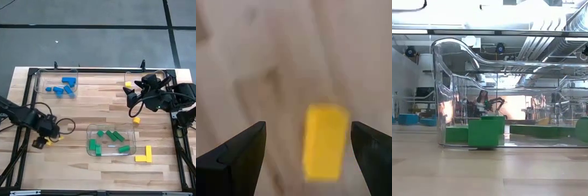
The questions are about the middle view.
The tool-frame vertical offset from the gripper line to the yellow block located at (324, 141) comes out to 0.025 m down.
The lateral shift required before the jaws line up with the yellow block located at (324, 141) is 0.015 m right.
